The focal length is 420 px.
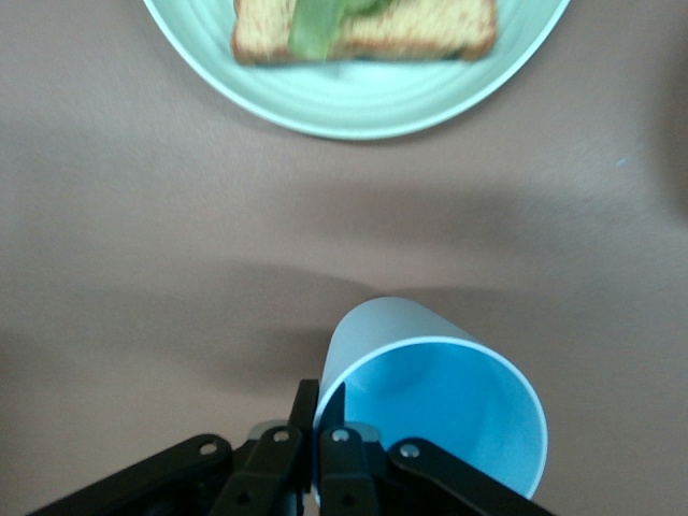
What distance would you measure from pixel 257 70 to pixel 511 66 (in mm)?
114

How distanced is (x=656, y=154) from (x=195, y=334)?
0.865 feet

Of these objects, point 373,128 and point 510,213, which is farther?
point 510,213

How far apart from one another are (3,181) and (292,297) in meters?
0.161

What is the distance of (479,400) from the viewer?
0.557ft

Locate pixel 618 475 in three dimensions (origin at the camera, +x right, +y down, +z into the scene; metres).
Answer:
(0.167, 0.131, 0.254)

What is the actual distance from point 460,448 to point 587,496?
15.3cm

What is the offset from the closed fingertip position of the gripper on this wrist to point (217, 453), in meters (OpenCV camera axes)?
(-0.024, -0.012, -0.055)

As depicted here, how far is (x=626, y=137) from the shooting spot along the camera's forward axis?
0.211m

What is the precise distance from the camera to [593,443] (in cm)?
24.9

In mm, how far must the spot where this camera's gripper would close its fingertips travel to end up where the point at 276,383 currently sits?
81

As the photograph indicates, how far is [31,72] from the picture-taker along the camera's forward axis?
203 millimetres

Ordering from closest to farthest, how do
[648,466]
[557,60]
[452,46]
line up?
[452,46], [557,60], [648,466]

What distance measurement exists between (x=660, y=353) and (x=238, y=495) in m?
0.252

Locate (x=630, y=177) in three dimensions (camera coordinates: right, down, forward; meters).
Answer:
(0.148, -0.044, 0.215)

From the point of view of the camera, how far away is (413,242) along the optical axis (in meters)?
0.222

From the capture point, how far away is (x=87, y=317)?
0.231m

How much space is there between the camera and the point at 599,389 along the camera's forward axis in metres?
0.241

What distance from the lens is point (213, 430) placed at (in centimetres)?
24.6

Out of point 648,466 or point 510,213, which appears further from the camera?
point 648,466

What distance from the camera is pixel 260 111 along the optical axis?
18.3 centimetres

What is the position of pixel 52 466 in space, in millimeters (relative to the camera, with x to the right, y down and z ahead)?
(-179, 124, 251)

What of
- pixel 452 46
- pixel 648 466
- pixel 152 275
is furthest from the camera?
pixel 648 466

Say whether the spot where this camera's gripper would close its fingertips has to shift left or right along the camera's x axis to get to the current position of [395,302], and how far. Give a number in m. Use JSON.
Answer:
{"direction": "right", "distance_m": 0.034}

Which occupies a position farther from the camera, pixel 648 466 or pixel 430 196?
pixel 648 466

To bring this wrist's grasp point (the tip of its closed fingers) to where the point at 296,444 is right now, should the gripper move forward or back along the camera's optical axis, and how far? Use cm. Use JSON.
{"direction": "back", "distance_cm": 5.0}

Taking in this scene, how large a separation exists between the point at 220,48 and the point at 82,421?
0.224m
